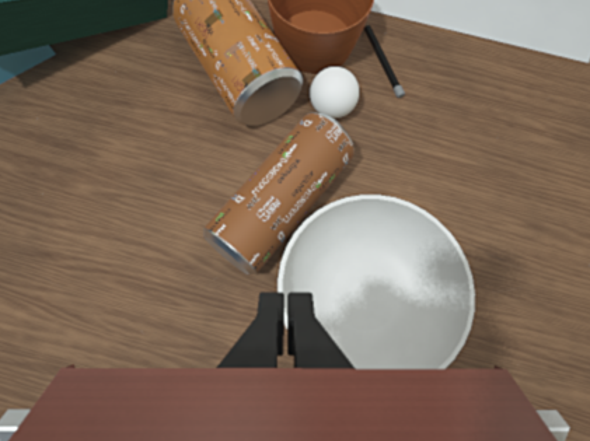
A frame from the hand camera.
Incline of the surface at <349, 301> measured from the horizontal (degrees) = 0
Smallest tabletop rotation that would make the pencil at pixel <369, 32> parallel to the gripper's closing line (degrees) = 70
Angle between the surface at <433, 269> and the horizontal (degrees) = 52
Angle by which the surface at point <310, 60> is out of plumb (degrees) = 10
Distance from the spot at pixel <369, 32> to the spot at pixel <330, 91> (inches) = 4
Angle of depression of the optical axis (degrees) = 72
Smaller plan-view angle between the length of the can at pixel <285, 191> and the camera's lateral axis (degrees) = 52
